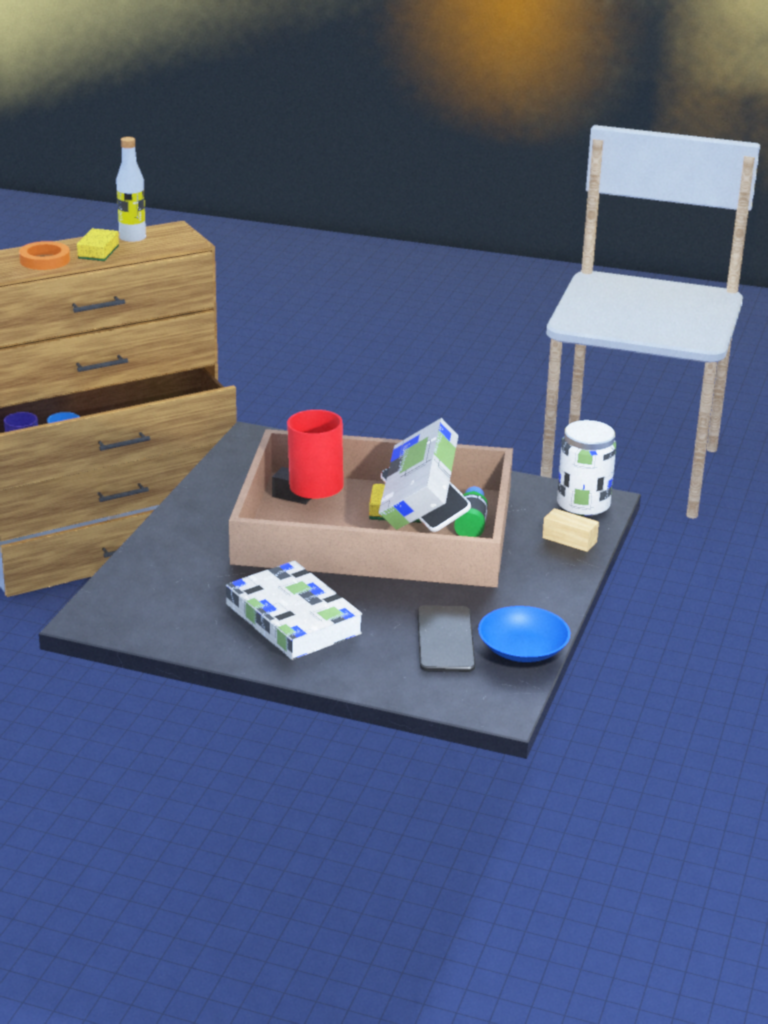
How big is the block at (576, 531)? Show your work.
Actual size ≈ 8.3 cm
Edge pixels: (544, 522), (596, 537)
Apparent size = sqrt((596 - 544)^2 + (537 - 522)^2) = 54 px
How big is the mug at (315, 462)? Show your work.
Actual size ≈ 13.8 cm
Edge pixels: (314, 410), (317, 497)
Apparent size = sqrt((317 - 314)^2 + (497 - 410)^2) = 87 px
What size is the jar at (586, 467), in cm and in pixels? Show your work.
Actual size ≈ 14.8 cm
Edge pixels: (582, 515), (590, 421)
Apparent size = sqrt((590 - 582)^2 + (515 - 421)^2) = 94 px
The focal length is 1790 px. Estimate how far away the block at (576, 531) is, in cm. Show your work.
Depth = focal length * actual size / apparent size = 1790 * 8.3 / 54 = 275.1 cm
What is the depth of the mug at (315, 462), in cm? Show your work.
Depth = focal length * actual size / apparent size = 1790 * 13.8 / 87 = 283.9 cm
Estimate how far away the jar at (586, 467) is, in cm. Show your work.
Depth = focal length * actual size / apparent size = 1790 * 14.8 / 94 = 281.8 cm
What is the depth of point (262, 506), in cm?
282.5
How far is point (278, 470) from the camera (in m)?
2.852
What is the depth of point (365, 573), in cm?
265.5
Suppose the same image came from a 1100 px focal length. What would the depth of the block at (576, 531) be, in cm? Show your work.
Depth = focal length * actual size / apparent size = 1100 * 8.3 / 54 = 169.1 cm
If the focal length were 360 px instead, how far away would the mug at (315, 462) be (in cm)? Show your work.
Depth = focal length * actual size / apparent size = 360 * 13.8 / 87 = 57.1 cm
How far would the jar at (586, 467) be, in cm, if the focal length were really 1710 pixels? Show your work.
Depth = focal length * actual size / apparent size = 1710 * 14.8 / 94 = 269.2 cm
